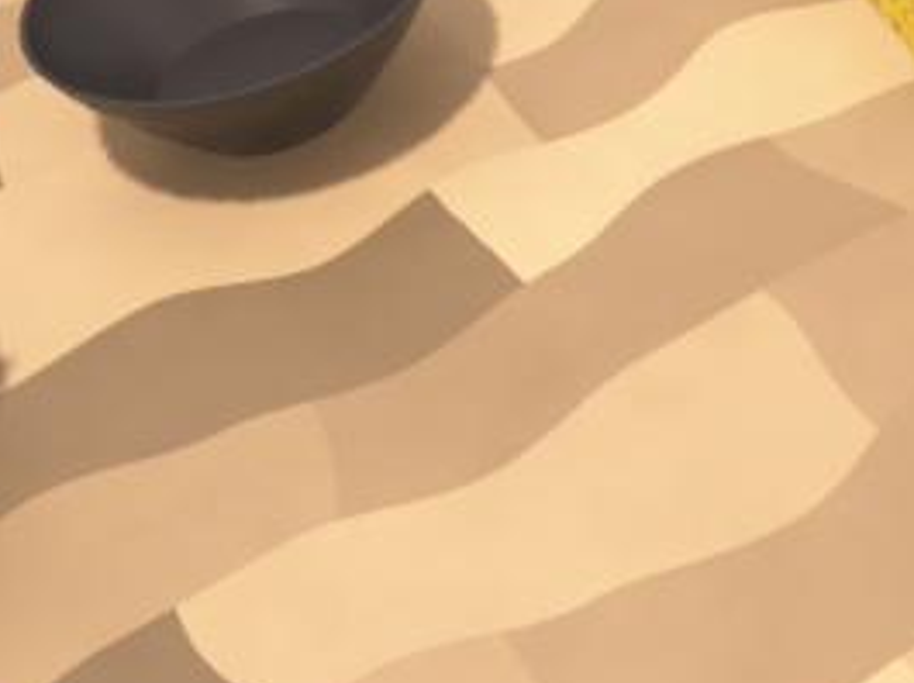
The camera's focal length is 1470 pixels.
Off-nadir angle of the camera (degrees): 46
